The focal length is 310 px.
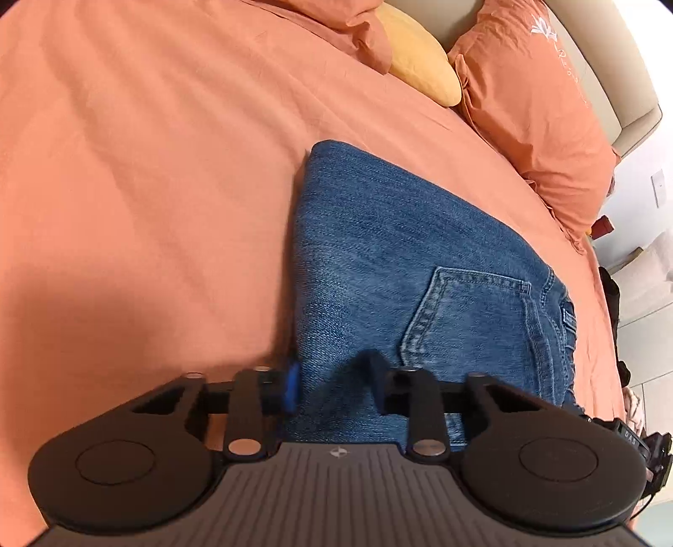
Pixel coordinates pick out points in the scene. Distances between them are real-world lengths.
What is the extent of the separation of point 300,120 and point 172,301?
18.3 centimetres

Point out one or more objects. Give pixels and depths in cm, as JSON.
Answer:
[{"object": "yellow pillow", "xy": [420, 59], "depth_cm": 44.2}, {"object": "orange bed sheet", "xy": [147, 189], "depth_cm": 14.1}]

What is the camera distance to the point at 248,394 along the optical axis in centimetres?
8.4

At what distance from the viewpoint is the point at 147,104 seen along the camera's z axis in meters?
0.159

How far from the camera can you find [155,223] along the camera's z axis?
0.452 feet

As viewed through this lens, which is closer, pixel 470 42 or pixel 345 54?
pixel 345 54

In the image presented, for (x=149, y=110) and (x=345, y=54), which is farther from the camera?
(x=345, y=54)

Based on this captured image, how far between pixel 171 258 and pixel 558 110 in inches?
32.14

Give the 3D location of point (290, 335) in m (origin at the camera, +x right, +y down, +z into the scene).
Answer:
(-0.025, 0.029, 0.157)

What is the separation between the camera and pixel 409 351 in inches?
6.38

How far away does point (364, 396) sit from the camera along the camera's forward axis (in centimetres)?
13.4

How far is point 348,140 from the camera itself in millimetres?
258

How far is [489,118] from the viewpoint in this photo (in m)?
0.535

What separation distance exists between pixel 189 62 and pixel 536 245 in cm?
55.5

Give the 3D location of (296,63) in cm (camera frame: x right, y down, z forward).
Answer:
(-4.5, -23.2, 27.4)

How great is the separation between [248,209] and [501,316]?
19.2 cm

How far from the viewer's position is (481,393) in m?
0.082

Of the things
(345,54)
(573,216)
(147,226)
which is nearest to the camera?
(147,226)
